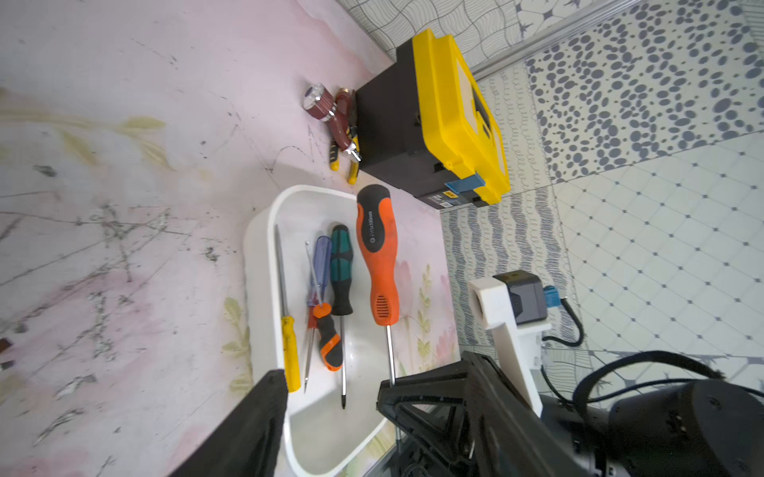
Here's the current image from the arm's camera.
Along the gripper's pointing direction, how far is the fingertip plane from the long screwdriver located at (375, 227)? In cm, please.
Approximately 11.7 centimetres.
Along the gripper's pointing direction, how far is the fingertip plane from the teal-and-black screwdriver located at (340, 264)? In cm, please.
Approximately 22.4 centimetres.
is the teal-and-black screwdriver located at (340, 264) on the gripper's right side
no
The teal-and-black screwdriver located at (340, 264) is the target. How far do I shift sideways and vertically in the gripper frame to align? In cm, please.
Left: 4.6 centimetres; down: 9.9 centimetres.
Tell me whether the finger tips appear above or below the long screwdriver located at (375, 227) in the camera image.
Below.
